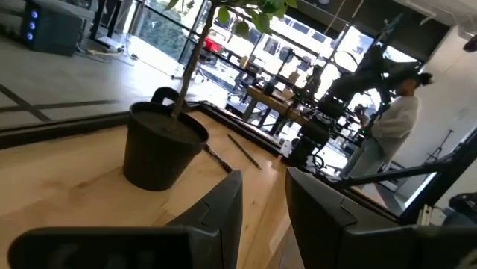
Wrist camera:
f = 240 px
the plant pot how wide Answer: Something like 10.1 centimeters.
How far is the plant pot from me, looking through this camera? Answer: 31.3 centimeters from the camera.
